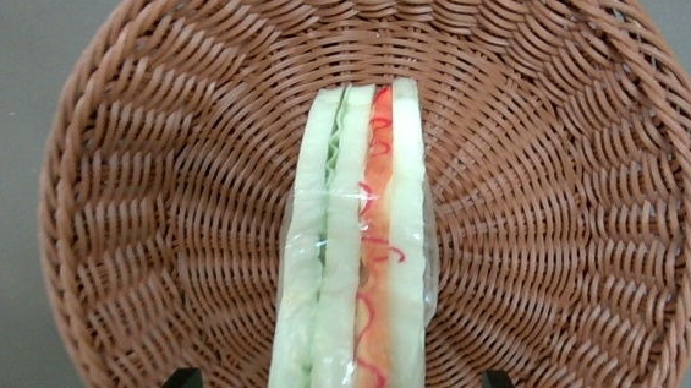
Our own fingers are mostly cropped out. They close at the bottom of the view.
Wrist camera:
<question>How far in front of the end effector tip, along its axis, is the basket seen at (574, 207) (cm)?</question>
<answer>8.3</answer>
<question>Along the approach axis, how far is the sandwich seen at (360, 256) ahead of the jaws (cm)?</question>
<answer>0.7</answer>
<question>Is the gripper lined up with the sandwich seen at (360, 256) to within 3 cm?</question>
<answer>No.</answer>
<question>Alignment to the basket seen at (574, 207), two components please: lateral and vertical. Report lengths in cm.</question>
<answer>right 10.9; up 4.8</answer>
